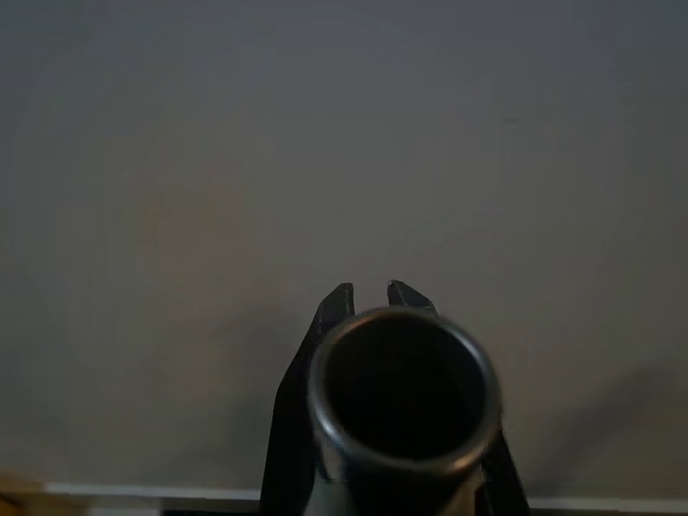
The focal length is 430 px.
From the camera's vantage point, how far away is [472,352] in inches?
2.60
